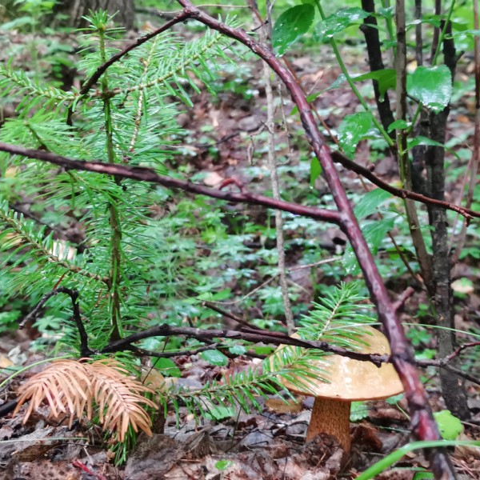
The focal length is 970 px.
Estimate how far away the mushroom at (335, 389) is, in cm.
79.4
